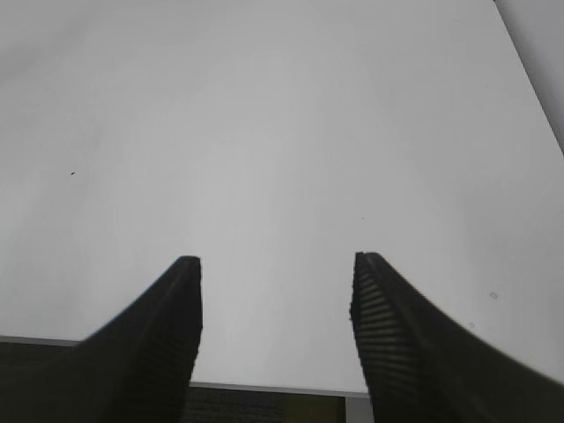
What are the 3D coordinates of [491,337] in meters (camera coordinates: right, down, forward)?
(0.169, 0.116, 0.355)

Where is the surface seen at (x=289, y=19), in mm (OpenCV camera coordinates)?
(7, -246, 609)

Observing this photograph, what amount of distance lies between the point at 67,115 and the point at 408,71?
40.9 cm

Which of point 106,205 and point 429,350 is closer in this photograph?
point 429,350

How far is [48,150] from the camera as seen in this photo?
451 mm

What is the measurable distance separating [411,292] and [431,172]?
0.385 metres

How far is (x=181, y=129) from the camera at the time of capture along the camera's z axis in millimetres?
478

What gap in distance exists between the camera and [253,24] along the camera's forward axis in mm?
599

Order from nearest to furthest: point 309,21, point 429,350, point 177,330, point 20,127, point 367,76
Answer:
point 429,350, point 177,330, point 20,127, point 367,76, point 309,21

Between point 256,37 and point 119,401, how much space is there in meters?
0.573

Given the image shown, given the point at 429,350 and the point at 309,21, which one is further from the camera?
the point at 309,21

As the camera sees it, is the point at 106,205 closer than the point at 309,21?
Yes

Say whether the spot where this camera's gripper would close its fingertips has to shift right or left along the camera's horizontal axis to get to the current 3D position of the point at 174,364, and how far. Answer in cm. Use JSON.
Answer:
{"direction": "left", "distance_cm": 2.2}

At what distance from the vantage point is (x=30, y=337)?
13.38 inches

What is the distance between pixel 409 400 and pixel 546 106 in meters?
0.581

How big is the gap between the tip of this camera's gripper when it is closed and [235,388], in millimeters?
244

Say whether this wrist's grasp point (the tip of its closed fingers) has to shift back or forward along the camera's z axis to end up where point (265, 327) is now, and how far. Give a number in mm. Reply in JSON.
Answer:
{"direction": "forward", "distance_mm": 231}

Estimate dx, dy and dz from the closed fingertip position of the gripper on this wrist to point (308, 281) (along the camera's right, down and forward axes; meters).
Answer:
(0.023, 0.050, 0.256)

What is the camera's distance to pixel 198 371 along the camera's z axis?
0.330 metres

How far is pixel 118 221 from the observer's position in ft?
1.326

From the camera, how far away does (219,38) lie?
22.73 inches

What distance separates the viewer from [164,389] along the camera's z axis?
0.086m

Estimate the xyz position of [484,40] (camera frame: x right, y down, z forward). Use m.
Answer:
(0.274, -0.213, 0.598)

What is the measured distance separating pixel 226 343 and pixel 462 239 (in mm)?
235

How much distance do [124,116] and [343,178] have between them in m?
0.252

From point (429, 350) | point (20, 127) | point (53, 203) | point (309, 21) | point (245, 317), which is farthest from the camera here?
point (309, 21)

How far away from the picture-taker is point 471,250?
402 mm
